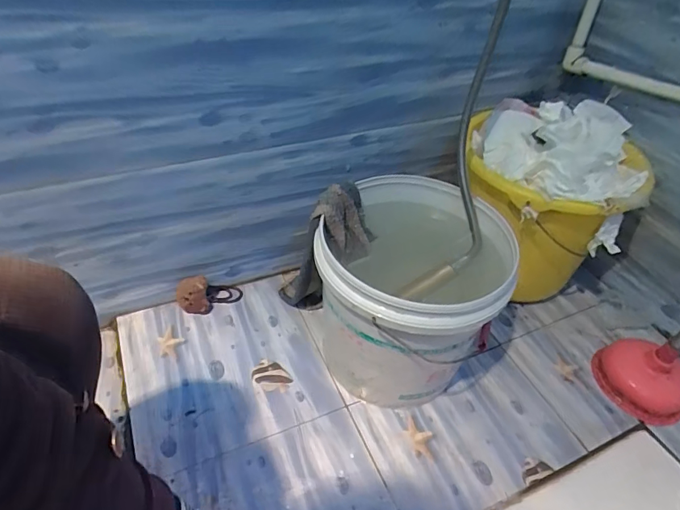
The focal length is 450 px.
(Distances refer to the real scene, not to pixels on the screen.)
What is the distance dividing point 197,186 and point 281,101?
181mm

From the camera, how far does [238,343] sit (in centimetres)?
77.0

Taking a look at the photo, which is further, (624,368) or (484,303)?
(624,368)

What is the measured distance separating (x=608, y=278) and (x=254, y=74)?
788mm

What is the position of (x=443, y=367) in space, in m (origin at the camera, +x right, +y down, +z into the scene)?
(0.147, 0.159, 0.643)

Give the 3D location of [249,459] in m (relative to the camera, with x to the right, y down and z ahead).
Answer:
(-0.127, 0.287, 0.636)

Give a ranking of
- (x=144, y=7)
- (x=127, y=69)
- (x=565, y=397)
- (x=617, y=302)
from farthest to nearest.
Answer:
1. (x=617, y=302)
2. (x=565, y=397)
3. (x=127, y=69)
4. (x=144, y=7)

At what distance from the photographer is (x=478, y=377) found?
75.5 cm

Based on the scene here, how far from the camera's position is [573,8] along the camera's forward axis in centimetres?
78.4

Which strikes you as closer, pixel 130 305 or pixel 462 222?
pixel 462 222

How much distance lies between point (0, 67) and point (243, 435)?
55.2 cm

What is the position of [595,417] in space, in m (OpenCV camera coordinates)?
(0.405, 0.257, 0.721)

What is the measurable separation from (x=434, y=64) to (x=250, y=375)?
23.27 inches

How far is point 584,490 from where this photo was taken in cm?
63.5

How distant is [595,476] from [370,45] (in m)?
0.70

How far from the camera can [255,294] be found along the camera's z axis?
2.784ft

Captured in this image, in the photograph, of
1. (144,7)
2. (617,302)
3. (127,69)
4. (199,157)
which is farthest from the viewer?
(617,302)

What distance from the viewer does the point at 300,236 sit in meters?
0.84

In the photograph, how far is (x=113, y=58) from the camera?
55.6cm

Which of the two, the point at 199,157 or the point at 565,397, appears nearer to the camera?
the point at 199,157

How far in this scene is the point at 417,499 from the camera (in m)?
0.61

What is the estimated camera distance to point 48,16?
51.2cm

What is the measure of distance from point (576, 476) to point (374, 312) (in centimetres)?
40.6
